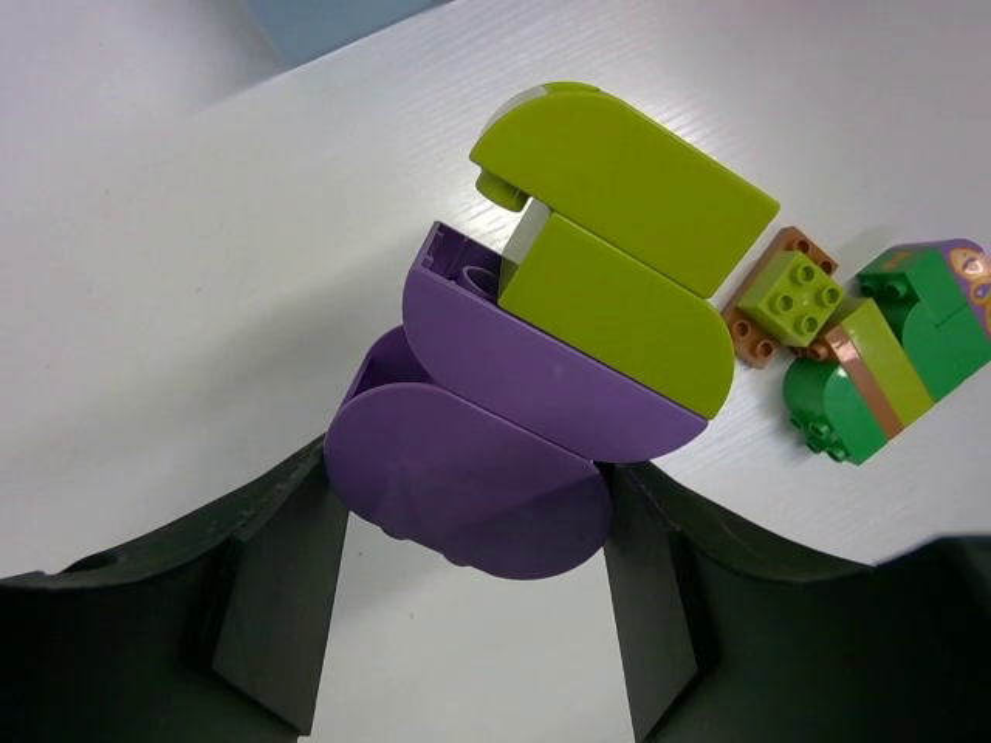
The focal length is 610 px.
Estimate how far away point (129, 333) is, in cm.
25.9
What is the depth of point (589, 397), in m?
0.114
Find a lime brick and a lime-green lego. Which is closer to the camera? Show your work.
Lime brick: pixel (861, 318), depth: about 27.4 cm
Lime-green lego: pixel (565, 146), depth: about 9.4 cm
Compare the depths: 9.4 < 27.4
Closer: lime-green lego
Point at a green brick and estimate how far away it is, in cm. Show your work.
Position in the image: (793, 297)
Opposite edges: (767, 332), (817, 266)
Span in pixels = sqrt((817 - 767)^2 + (332 - 266)^2) = 83 px
Actual span: about 3.5 cm
Distance from the camera = focal length * actual span / span in pixels = 610 * 3.5 / 83 = 25.7 cm
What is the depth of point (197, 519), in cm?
9.2
